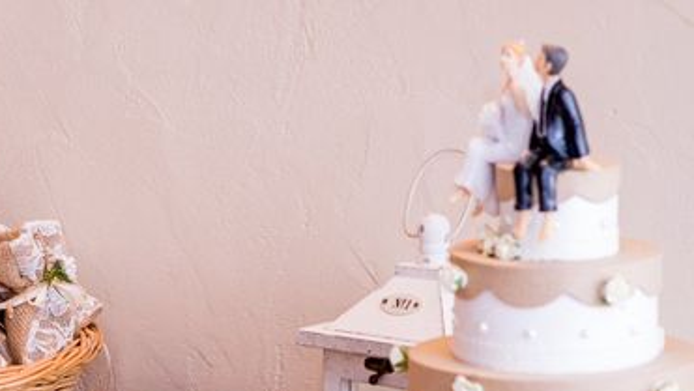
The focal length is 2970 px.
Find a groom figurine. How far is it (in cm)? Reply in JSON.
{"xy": [550, 144], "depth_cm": 189.0}
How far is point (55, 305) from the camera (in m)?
2.42
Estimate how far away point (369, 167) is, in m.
2.42
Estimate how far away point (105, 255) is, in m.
2.59
